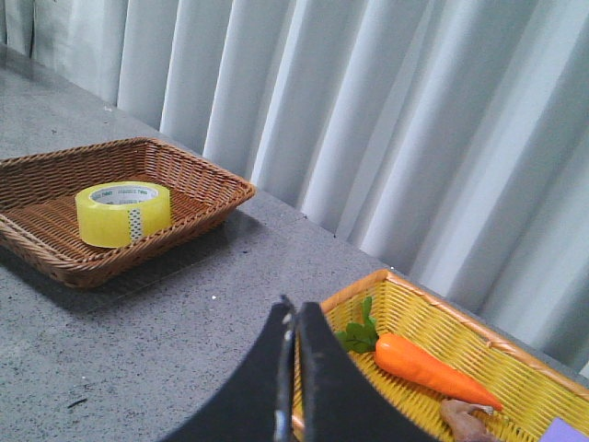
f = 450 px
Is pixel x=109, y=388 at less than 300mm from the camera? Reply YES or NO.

NO

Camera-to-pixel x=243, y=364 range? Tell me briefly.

About 83mm.

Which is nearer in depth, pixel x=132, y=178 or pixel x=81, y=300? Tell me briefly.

Pixel x=81, y=300.

